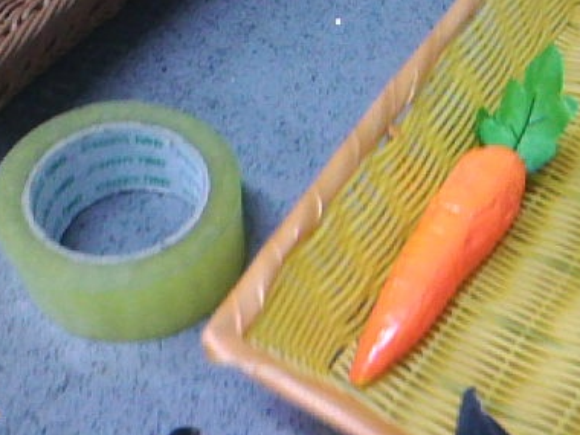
Imagine showing someone this image flipped left-to-right; which object would they see farther left, the orange toy carrot or the tape? -> The orange toy carrot.
Were this image turned on its side clockwise, would the orange toy carrot be shown above or below the tape? -> Below.
